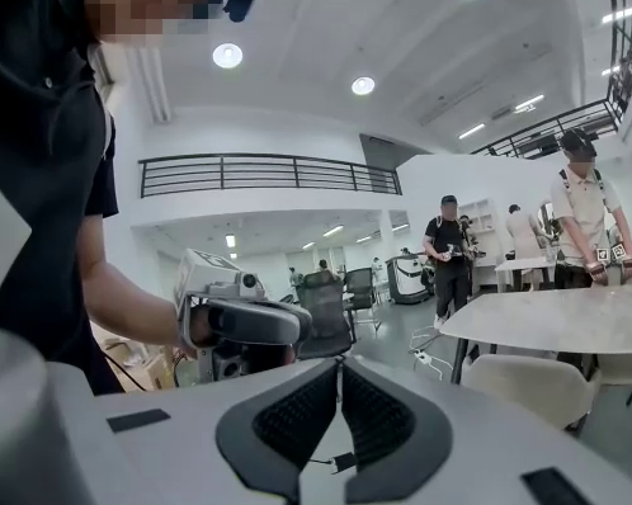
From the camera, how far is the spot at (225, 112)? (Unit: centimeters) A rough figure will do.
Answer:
362
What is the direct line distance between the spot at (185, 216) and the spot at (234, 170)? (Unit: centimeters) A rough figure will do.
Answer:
125
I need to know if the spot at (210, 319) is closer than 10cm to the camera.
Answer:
No.
